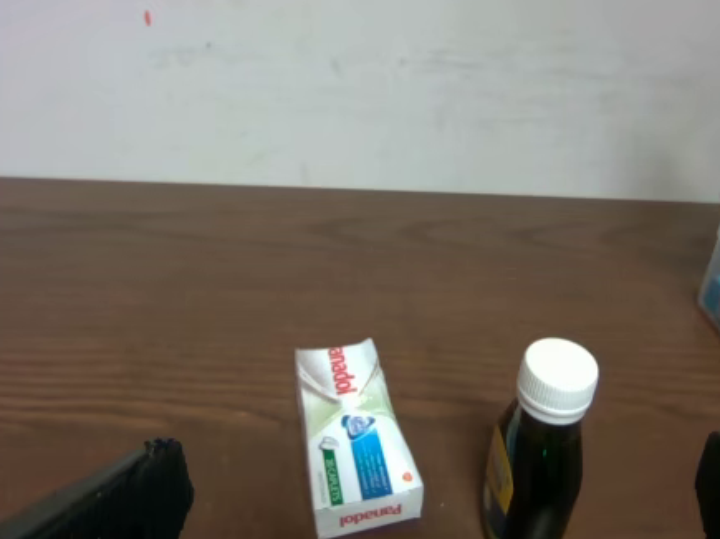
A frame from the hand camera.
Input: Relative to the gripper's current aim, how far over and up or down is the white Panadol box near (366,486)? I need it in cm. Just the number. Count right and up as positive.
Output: -2.9, -12.6
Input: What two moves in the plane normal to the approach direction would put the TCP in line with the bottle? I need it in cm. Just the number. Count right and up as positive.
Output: 4.2, -10.4
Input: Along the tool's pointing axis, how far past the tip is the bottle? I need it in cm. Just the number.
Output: 8.9
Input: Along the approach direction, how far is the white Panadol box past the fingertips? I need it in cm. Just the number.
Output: 10.8
